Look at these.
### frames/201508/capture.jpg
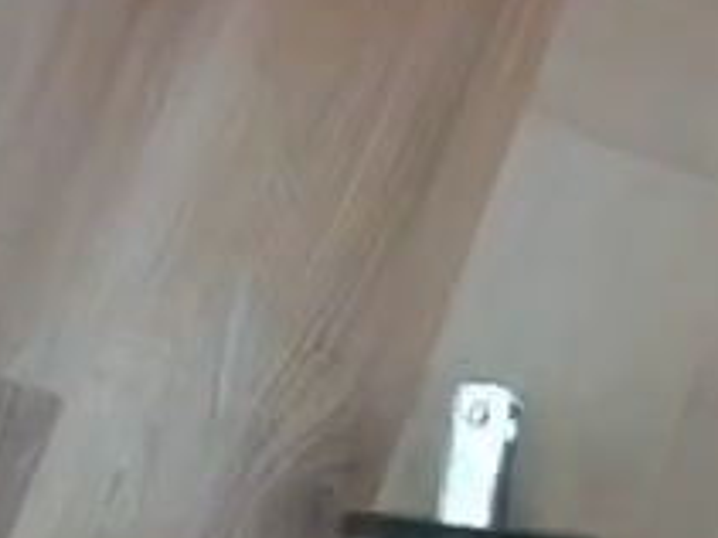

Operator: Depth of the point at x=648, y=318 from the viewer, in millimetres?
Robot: 149 mm or so.
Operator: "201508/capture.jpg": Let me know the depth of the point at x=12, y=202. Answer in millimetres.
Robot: It's roughly 160 mm from the lens.
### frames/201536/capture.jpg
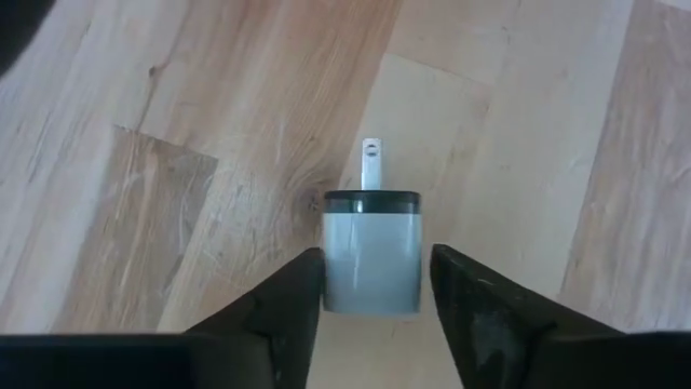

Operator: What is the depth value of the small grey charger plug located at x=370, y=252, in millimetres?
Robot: The camera is 95 mm from the small grey charger plug located at x=370, y=252.
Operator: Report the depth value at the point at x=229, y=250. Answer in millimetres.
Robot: 123 mm.
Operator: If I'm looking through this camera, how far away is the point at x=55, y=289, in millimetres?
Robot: Somewhere near 121 mm.
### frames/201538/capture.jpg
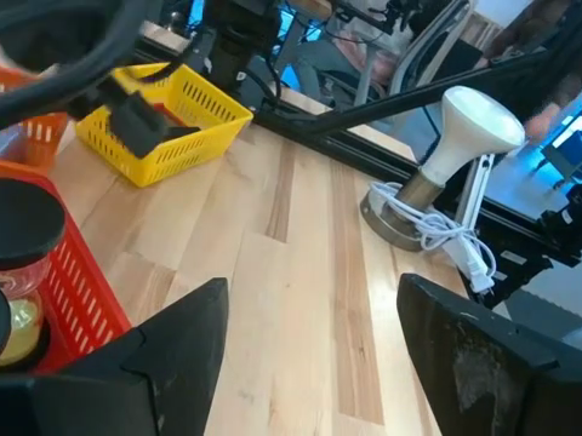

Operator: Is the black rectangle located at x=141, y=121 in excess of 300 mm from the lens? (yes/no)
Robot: No.
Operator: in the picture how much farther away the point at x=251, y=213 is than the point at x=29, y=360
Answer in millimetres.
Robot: Estimated 189 mm.
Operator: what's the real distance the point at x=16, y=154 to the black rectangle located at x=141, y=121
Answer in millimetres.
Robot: 127 mm or so.
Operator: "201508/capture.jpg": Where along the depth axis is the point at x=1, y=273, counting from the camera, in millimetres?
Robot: Its depth is about 158 mm.
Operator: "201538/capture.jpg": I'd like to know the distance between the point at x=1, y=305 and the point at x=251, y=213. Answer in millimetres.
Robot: Around 271 mm, point to point.
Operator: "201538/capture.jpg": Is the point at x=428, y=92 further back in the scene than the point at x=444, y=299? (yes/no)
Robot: Yes.
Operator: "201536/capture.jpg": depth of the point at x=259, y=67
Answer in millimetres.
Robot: The point at x=259, y=67 sits about 131 mm away.
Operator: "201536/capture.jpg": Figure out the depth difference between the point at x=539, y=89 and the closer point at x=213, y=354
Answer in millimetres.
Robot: I'd say 94 mm.
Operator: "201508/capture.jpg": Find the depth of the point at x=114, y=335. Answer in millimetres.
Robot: The depth is 155 mm.
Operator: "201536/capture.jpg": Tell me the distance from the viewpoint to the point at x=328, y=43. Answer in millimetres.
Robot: Looks like 132 mm.
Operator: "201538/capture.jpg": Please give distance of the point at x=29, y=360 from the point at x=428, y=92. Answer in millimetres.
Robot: Approximately 481 mm.
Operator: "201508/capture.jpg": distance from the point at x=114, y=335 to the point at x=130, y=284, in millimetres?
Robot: I'd say 7 mm.
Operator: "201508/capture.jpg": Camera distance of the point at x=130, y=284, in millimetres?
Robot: About 157 mm from the camera.
